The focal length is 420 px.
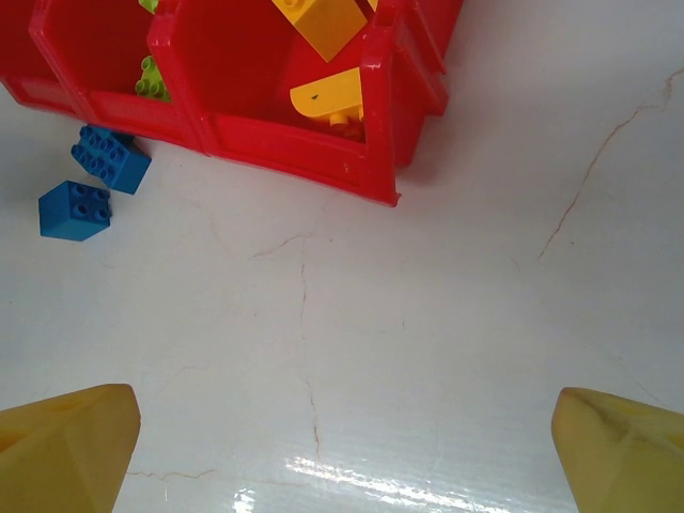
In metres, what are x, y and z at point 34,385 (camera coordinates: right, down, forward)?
(-0.259, 0.109, 0.352)

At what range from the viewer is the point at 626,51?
0.18m

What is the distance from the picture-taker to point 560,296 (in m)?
0.18

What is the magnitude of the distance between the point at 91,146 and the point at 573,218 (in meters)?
0.33

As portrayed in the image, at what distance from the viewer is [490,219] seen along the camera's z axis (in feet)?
0.64

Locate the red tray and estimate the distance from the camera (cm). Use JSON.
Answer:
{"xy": [290, 150], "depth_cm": 20.3}

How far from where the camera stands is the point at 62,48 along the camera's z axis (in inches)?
10.37

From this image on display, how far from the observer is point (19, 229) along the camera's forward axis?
39.4cm

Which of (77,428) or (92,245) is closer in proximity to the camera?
(77,428)

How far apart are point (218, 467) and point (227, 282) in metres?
0.11

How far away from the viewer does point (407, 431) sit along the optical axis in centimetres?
20.1

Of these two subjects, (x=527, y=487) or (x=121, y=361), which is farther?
(x=121, y=361)

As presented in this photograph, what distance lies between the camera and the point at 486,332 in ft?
0.62

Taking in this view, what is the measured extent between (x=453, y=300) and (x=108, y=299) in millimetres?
261

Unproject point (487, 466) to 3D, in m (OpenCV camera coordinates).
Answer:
(0.065, 0.092, 0.183)

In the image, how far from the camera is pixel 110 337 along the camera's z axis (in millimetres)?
313

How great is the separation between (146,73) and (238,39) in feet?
0.35

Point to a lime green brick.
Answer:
(153, 77)

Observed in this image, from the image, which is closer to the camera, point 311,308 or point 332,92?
point 332,92
